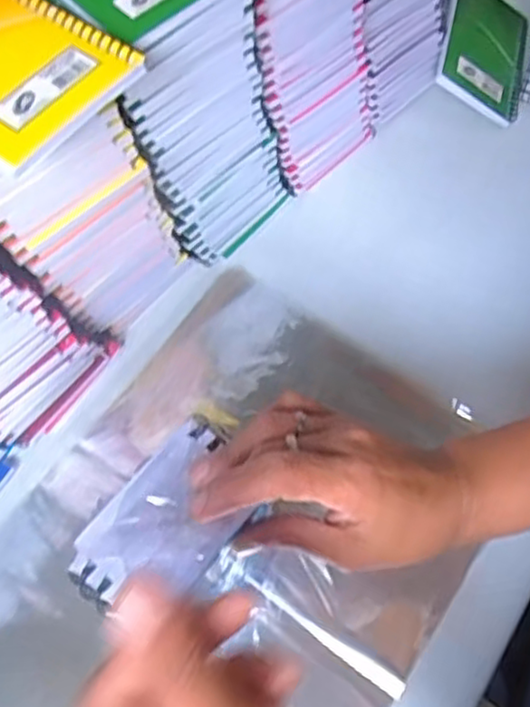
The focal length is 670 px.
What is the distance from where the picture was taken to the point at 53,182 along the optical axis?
1.131 feet

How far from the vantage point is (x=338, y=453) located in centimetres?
29.6

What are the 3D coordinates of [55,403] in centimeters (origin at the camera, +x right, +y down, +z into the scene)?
(-15.0, 3.5, 48.6)

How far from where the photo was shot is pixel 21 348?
40.2 centimetres

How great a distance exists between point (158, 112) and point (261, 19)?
8.8cm

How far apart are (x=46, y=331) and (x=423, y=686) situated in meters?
0.303

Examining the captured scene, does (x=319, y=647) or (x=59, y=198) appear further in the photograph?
(x=319, y=647)

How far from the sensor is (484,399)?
0.466m

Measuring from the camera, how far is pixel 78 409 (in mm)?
489

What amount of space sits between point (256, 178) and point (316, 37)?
0.351ft

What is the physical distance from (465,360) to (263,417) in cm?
22.0

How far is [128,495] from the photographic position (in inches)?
12.96

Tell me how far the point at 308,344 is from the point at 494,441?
0.603 feet

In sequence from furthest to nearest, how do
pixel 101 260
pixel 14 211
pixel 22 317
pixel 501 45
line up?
1. pixel 501 45
2. pixel 101 260
3. pixel 22 317
4. pixel 14 211

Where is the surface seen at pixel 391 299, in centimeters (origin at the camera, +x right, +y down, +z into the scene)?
(9.6, -4.1, 51.0)

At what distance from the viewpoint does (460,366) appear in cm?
48.0

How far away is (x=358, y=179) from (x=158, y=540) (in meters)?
0.361

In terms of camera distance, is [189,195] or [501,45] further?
[501,45]

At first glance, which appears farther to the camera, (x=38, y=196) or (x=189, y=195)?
(x=189, y=195)

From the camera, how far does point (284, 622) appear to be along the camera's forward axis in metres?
0.421

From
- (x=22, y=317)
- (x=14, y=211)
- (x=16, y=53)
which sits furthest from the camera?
(x=22, y=317)

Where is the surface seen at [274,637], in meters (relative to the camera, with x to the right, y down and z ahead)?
(0.005, 0.170, 0.417)

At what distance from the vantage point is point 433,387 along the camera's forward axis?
47.7cm
